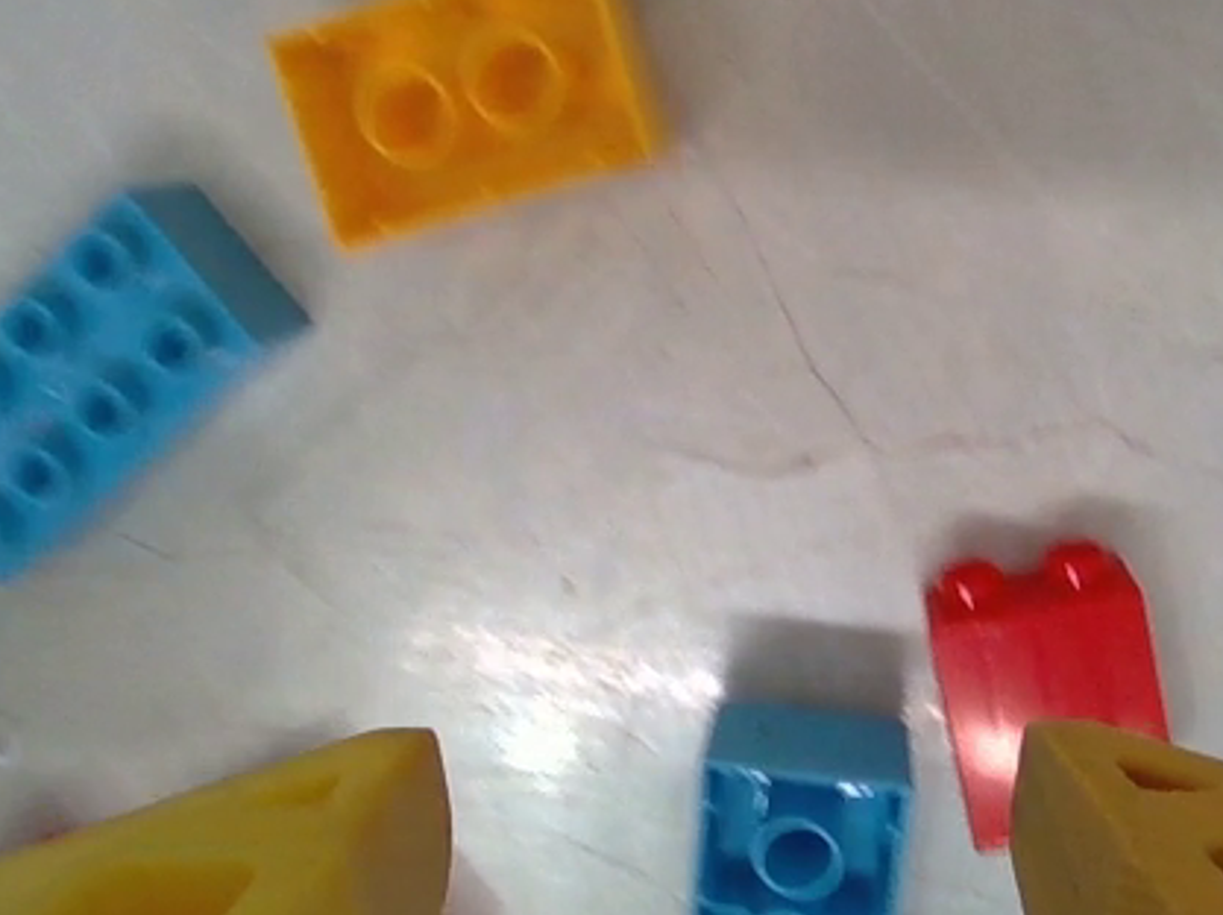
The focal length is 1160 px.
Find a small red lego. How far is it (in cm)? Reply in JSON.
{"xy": [1045, 664], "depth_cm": 16.9}
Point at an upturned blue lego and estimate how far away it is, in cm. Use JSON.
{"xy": [796, 866], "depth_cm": 17.5}
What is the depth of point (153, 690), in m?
0.207
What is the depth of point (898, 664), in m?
0.188
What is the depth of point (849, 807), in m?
0.172
